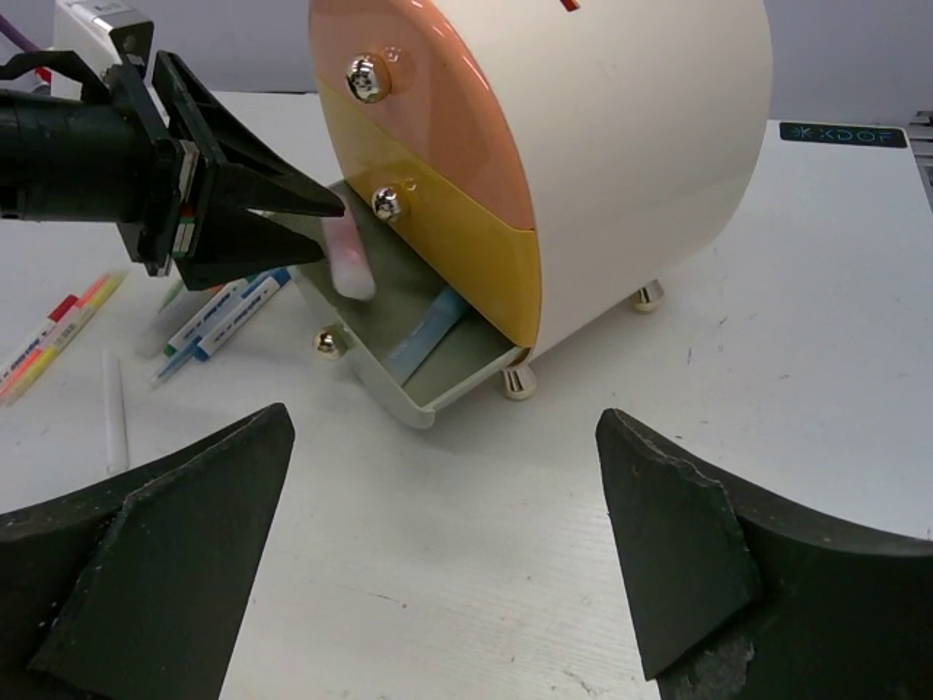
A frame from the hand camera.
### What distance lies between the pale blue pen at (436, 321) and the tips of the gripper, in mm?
255

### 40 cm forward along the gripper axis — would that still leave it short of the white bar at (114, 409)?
no

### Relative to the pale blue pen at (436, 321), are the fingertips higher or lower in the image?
lower

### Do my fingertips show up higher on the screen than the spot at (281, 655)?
yes

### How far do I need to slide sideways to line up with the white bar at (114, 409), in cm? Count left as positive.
+26.5

